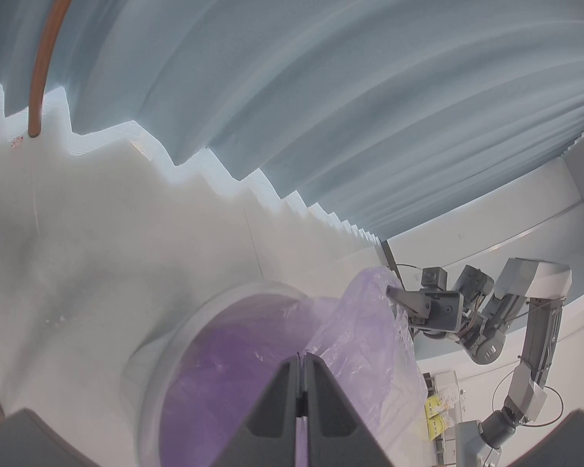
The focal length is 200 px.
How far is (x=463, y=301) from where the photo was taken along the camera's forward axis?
0.242 metres

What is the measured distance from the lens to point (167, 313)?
0.938ft

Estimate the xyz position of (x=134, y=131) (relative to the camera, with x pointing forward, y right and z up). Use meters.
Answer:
(0.330, -0.325, 0.219)

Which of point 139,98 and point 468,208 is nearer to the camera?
point 139,98

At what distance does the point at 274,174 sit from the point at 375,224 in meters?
1.141

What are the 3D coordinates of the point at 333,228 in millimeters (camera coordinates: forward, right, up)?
(1052, 216, 28)

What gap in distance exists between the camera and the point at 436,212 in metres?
1.657

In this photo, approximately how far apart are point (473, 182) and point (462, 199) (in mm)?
406

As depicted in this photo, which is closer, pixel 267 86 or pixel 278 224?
pixel 267 86

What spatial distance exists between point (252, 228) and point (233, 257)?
0.421ft

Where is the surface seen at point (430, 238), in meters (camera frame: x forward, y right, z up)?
(1.900, 1.497, -0.026)

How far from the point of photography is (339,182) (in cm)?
75.5

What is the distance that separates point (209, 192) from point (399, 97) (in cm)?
55.2

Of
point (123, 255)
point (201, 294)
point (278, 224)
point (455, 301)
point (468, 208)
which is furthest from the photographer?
point (468, 208)

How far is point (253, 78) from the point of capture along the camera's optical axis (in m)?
0.283

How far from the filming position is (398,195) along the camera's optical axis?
3.561 feet

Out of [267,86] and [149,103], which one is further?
[267,86]

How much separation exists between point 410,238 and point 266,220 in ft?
6.395

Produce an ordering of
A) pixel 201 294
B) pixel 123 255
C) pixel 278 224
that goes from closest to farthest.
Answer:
1. pixel 123 255
2. pixel 201 294
3. pixel 278 224

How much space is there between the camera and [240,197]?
23.24 inches

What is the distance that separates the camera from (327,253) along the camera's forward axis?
0.887m

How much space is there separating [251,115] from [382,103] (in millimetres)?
334

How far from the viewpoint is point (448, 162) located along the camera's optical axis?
2.679 ft
